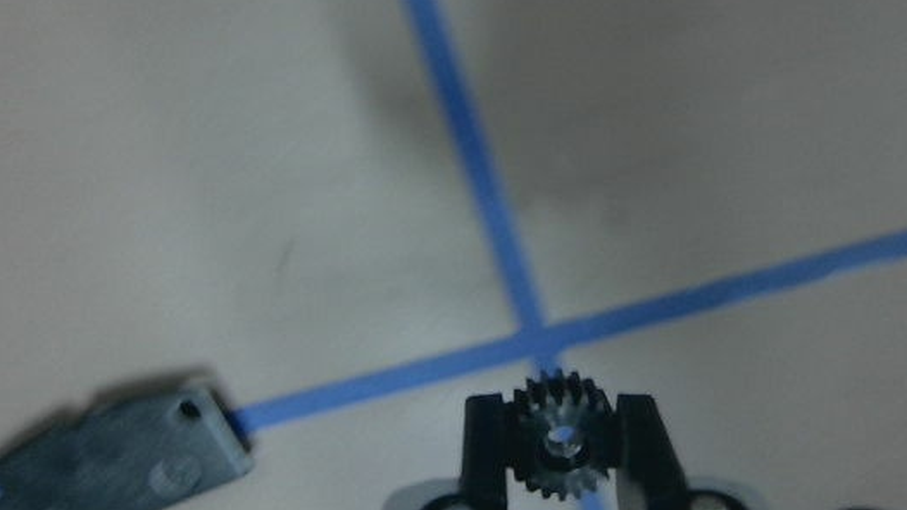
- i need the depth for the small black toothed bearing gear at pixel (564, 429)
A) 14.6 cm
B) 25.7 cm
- A
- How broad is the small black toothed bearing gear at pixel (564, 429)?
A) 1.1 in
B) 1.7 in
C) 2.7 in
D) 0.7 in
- D
